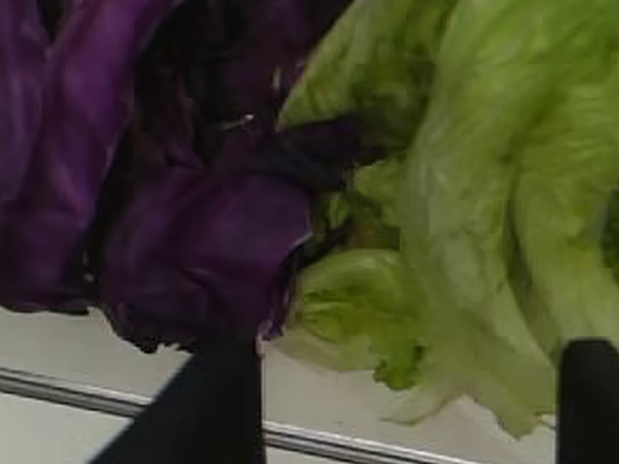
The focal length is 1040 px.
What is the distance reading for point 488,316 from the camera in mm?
228

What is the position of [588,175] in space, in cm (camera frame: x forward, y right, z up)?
(21.5, 5.9, 1.2)

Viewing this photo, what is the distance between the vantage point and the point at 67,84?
239 mm

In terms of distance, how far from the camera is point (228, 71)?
255 millimetres

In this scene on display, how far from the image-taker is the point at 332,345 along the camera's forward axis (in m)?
0.254

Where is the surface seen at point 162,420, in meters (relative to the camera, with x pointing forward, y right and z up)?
(0.100, -0.013, -0.017)

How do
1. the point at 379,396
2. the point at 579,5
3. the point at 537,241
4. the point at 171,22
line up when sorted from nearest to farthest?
1. the point at 579,5
2. the point at 537,241
3. the point at 171,22
4. the point at 379,396

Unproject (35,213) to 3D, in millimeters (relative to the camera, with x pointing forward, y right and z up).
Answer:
(243, -61, 5)

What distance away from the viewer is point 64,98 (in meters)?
0.239

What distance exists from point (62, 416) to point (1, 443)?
0.81 inches

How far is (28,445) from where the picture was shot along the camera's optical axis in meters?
0.305

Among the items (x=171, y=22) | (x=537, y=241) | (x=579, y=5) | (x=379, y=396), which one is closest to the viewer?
(x=579, y=5)

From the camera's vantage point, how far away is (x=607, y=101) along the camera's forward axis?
0.685 ft

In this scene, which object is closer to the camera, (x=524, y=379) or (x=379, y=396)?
(x=524, y=379)

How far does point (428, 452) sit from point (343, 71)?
0.105 metres

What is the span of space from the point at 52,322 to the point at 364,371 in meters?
0.086

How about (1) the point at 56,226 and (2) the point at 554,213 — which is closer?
(2) the point at 554,213

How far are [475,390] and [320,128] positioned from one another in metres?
0.069

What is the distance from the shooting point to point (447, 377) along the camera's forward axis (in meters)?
0.237

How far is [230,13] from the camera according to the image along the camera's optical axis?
246mm

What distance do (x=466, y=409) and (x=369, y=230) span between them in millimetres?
59

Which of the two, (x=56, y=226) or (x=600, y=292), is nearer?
(x=600, y=292)
